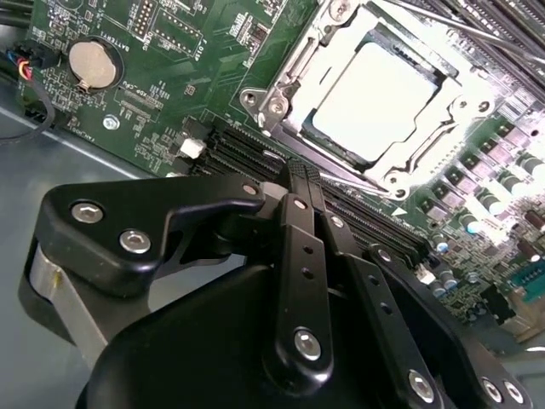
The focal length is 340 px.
What depth would a depth sensor at the camera report for the coin battery at (91,64)? Tell me briefly.
The depth of the coin battery at (91,64) is 146 mm.
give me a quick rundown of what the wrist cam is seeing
A black multi-finger gripper with silver screws is reaching over a green circuit board. The board has a shiny metal-framed processor socket, rows of dark memory slots and a round silver cell at the upper left. A plain grey surface shows along the left side.
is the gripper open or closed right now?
The black fingers look closed, with their tips close together.
Which has the larger distance to the camera, pixel (280,207) or the cpu at (375,98)? Use a full sentence.
Seen from the camera, of pixel (280,207) and the cpu at (375,98) the further one is the cpu at (375,98).
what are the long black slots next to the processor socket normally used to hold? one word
Memory
Let me know the depth of the green motherboard at (169,77). Use a full sentence.
The photo places the green motherboard at (169,77) at a depth of 154 mm.
Can you measure the cpu at (375,98) to the coin battery at (91,64)? Use a full sentence.
The distance of the cpu at (375,98) from the coin battery at (91,64) is about 125 mm.
